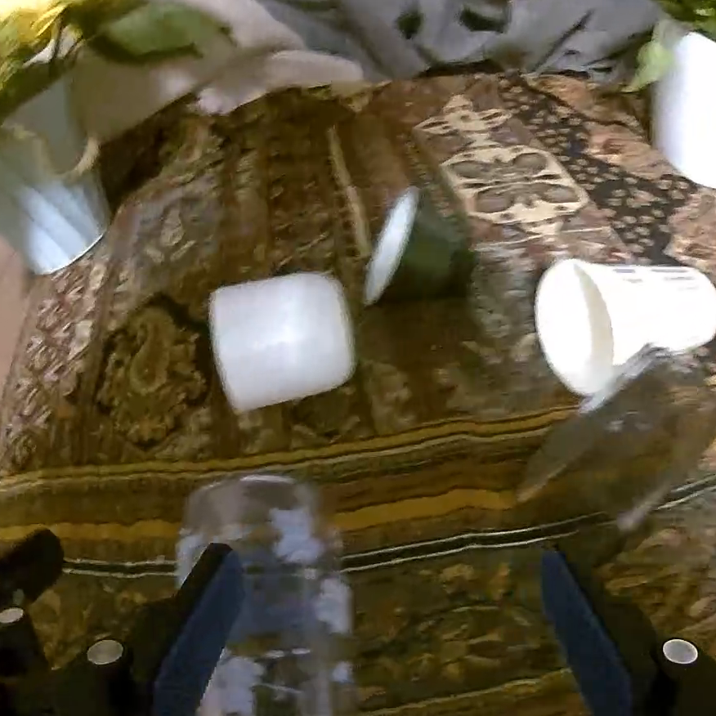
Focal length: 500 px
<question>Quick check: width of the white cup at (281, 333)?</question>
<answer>About 6.8 centimeters.</answer>
